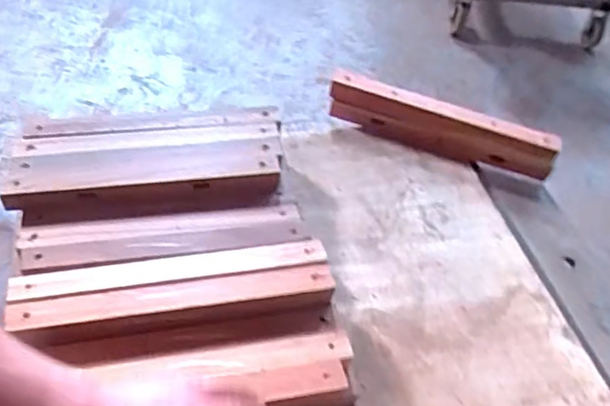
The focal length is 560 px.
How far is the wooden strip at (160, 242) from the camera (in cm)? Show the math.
Edges: (18, 251), (301, 220)
Physical size ≈ 32.8 cm
Size in the image = √((301 - 18)² + (251 - 220)²) = 285 px
Depth = focal length · physical size / size in the image = 560 · 32.8 / 285 = 64.4 cm
